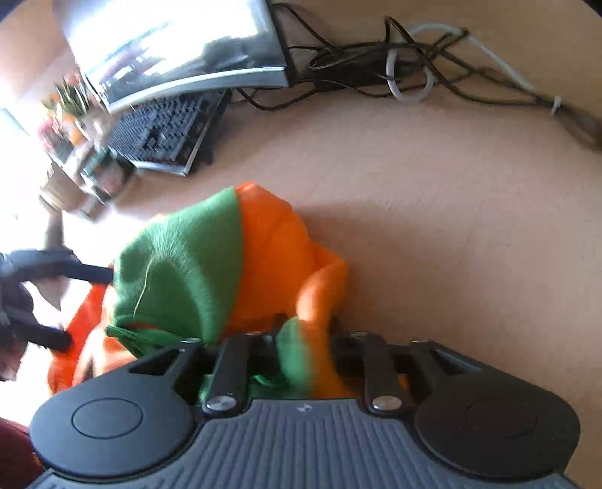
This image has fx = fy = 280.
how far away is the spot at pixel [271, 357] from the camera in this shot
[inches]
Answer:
3.5 in.
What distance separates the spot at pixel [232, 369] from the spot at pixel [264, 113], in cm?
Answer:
28.3 cm.
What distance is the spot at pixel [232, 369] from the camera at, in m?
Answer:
0.067 m.
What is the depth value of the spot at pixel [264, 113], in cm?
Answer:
28.3 cm.
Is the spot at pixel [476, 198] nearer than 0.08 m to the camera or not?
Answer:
No.
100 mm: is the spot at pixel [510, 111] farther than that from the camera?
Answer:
Yes.
